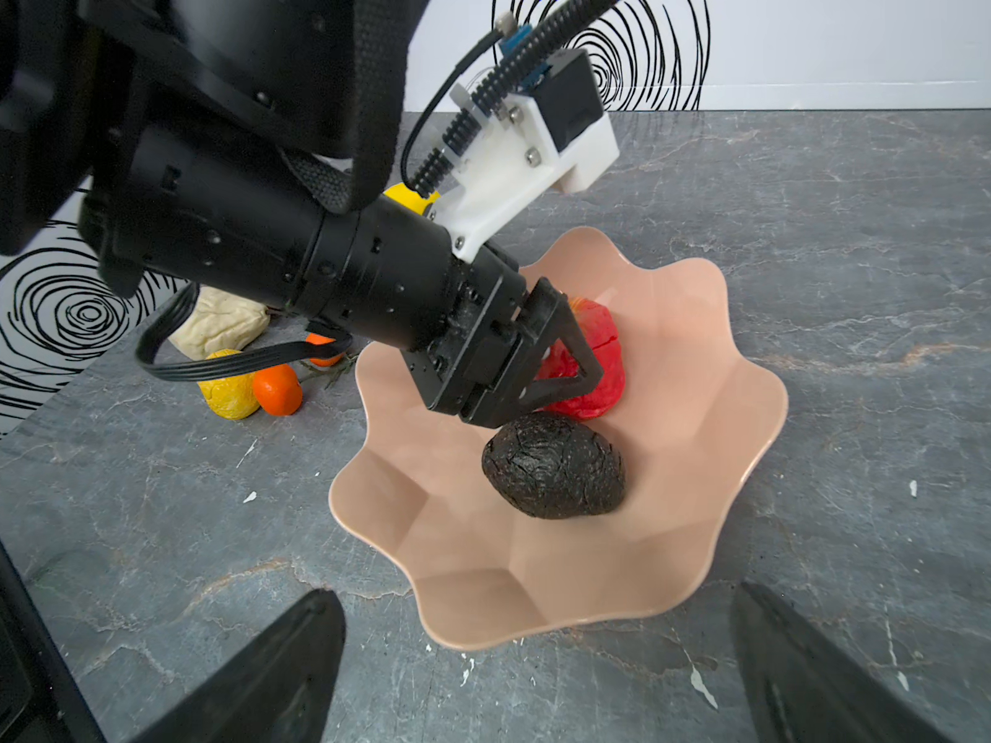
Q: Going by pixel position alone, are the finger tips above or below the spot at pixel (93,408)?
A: In the picture, the finger tips are below the spot at pixel (93,408).
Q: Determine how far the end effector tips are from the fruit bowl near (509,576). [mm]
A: Something like 130 millimetres.
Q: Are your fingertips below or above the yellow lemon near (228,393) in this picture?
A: In the picture, the fingertips are below the yellow lemon near (228,393).
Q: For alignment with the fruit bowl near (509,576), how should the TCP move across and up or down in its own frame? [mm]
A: It's 11 millimetres to the left and 98 millimetres down.
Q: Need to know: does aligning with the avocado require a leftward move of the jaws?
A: no
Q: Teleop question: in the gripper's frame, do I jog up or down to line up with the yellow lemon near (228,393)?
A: It's down.
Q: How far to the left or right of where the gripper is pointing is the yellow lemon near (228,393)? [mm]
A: Should be 253 millimetres to the left.
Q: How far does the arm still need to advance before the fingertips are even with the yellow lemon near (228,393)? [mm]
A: It's 245 millimetres.
